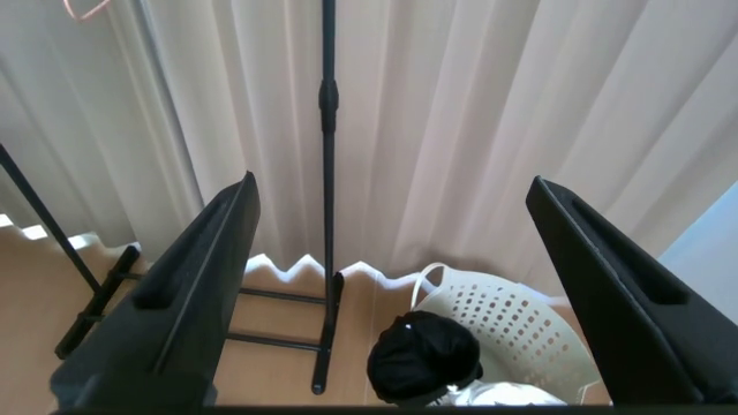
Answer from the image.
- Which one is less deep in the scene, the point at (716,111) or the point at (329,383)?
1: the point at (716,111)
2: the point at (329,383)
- 1
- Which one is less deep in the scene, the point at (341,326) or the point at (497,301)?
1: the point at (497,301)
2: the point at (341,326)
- 1
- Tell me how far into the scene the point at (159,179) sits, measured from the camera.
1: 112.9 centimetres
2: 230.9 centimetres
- 1
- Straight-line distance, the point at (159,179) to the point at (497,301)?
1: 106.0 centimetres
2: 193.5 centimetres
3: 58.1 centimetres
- 1
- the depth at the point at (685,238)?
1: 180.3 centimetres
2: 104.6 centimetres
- 2
